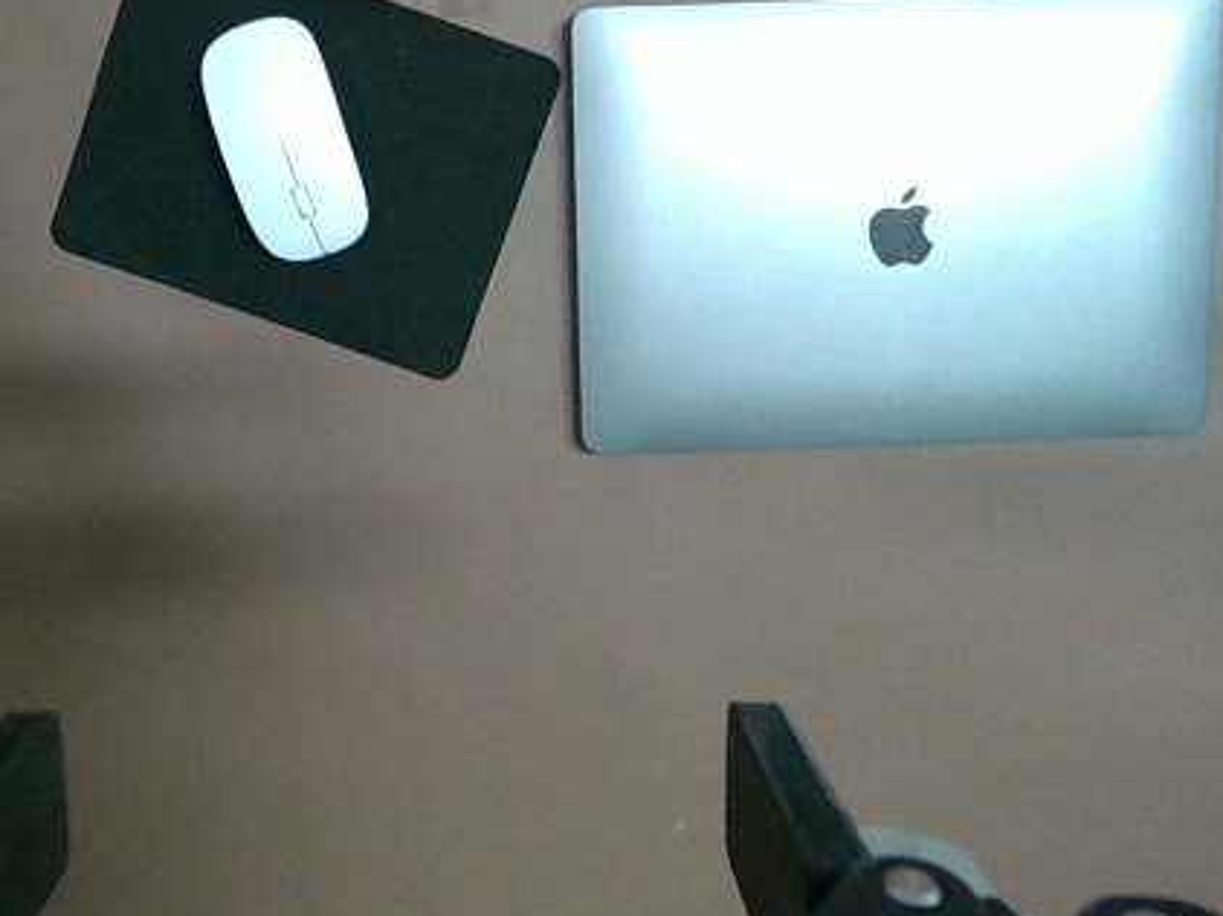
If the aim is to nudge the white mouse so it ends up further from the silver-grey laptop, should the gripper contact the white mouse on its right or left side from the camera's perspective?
right
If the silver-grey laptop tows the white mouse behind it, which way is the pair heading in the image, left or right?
right
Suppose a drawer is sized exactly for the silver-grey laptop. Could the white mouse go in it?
yes
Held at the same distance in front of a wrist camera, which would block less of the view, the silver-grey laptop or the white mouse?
the white mouse
